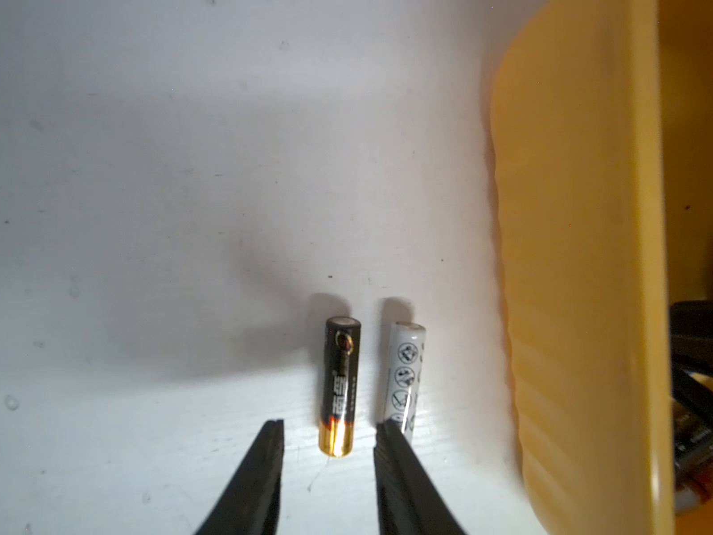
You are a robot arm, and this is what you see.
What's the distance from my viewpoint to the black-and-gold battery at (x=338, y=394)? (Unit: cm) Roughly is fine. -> 11 centimetres
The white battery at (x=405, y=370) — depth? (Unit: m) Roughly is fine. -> 0.12 metres
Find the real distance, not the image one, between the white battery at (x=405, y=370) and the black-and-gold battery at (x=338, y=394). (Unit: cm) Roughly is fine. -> 3 centimetres
